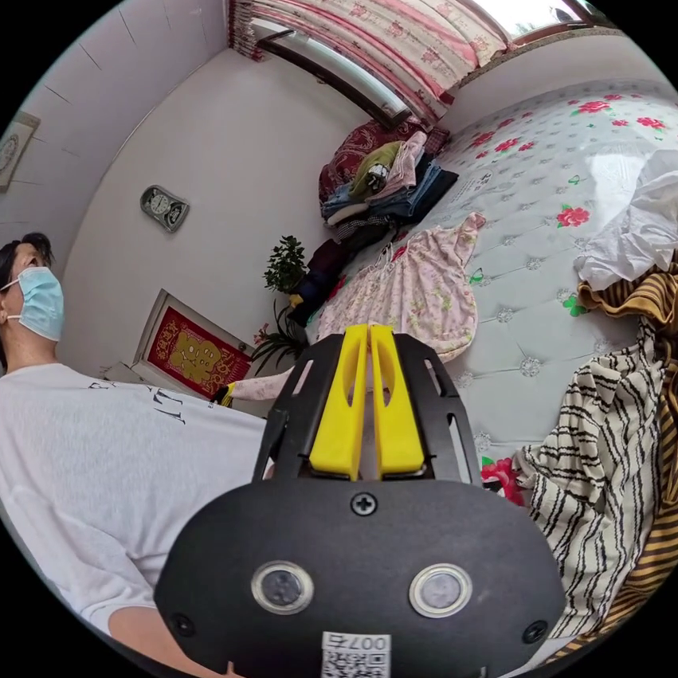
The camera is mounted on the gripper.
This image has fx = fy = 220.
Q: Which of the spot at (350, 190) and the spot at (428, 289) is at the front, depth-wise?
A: the spot at (428, 289)
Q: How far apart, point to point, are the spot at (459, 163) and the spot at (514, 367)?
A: 1.70m
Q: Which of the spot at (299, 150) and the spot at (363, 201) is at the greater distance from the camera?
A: the spot at (299, 150)
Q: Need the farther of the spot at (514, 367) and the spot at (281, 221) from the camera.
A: the spot at (281, 221)
